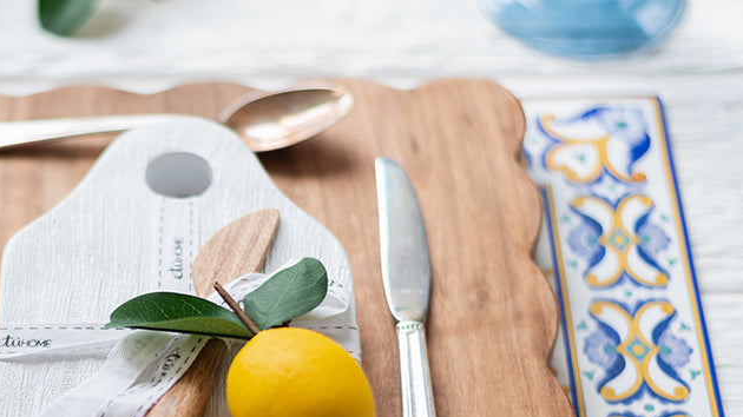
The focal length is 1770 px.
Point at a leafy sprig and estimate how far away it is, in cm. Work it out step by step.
Pixel: (218, 317)
Endpoints: (106, 326), (327, 288)
Apparent size = sqrt((327 - 106)**2 + (326 - 288)**2) = 224 px
Physical size ~ 8.8 cm
Distance = focal length * physical size / apparent size = 1770 * 8.8 / 224 = 69.5 cm
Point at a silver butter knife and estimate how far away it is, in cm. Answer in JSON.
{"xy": [415, 398], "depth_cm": 71.9}
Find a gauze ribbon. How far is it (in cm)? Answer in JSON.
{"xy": [135, 364], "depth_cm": 69.9}
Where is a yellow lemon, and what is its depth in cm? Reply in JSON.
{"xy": [301, 403], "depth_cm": 64.6}
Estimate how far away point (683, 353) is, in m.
0.798
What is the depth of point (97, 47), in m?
0.964
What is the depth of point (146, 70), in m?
0.950
